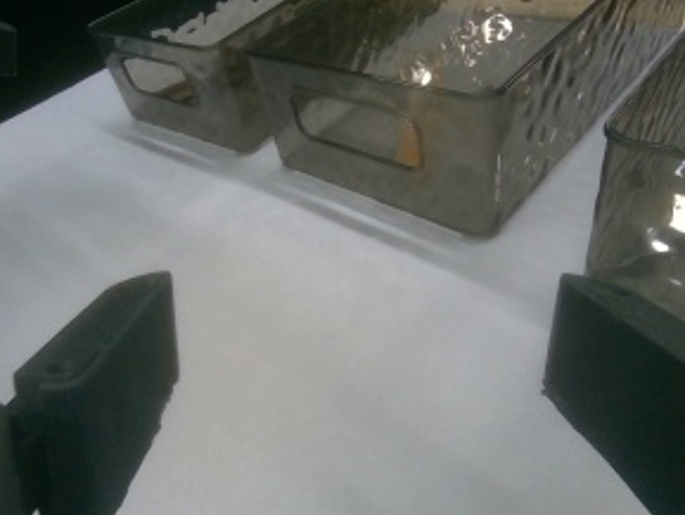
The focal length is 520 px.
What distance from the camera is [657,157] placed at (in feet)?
0.54

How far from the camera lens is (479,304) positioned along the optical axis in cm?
22.7

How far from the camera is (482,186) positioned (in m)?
0.23

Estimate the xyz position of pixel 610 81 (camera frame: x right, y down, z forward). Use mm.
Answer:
(150, -98, 298)

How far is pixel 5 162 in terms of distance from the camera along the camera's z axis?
414mm

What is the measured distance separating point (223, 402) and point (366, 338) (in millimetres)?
66

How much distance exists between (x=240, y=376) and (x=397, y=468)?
78mm

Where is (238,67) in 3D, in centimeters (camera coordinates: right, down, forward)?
(-6.5, -11.7, 31.6)

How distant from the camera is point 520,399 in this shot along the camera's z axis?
7.58 inches

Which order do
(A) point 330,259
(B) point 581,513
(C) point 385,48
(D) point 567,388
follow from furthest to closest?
(C) point 385,48, (A) point 330,259, (B) point 581,513, (D) point 567,388

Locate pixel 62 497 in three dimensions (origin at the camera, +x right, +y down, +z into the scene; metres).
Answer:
(-0.036, 0.031, 0.063)

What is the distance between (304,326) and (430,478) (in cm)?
8.7

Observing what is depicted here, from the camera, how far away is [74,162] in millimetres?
392

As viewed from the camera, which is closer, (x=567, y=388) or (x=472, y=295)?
(x=567, y=388)

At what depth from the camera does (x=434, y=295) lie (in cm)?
23.5

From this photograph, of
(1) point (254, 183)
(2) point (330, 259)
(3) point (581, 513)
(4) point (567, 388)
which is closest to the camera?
(4) point (567, 388)

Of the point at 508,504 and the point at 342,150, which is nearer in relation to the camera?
the point at 508,504

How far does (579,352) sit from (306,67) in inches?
8.16

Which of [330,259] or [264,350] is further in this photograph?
[330,259]

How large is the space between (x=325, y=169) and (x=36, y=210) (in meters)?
0.21

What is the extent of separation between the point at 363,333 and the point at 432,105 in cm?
10.1

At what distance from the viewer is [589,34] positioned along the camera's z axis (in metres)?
0.25

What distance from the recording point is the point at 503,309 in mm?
223
